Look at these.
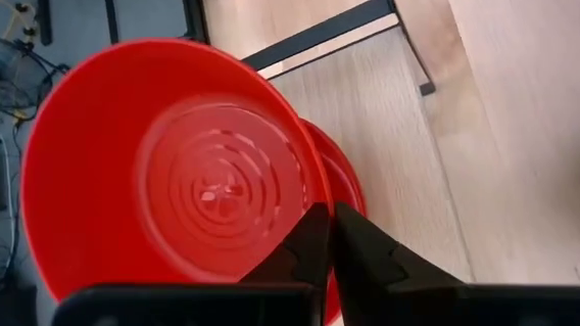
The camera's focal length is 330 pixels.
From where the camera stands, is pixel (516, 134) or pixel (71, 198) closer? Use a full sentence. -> Of pixel (516, 134) and pixel (71, 198), the shallower in depth is pixel (71, 198).
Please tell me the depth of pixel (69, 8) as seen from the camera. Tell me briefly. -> Pixel (69, 8) lies at roughly 225.9 cm from the camera.
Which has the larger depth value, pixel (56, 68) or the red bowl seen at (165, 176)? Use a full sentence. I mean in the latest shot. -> Between pixel (56, 68) and the red bowl seen at (165, 176), the object deeper in the scene is pixel (56, 68).
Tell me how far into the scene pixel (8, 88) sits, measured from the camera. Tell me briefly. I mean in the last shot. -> The distance from the camera to pixel (8, 88) is 218.3 cm.
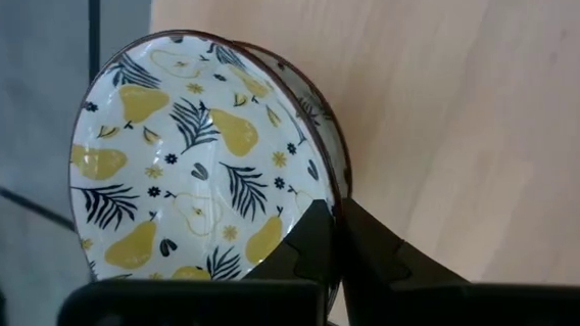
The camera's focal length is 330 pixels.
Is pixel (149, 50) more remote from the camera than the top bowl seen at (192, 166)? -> No
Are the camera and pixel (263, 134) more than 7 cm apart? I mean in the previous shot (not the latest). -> Yes
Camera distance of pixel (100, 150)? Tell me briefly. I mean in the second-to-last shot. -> Pixel (100, 150) appears at a camera distance of 15.1 cm.
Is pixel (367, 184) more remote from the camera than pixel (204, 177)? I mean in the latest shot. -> Yes
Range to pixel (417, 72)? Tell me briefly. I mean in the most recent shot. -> The depth at pixel (417, 72) is 30.4 cm.
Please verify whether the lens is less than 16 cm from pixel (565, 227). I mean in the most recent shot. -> No
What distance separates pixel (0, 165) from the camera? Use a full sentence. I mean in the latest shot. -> Judging by eye, pixel (0, 165) is 198.9 cm from the camera.
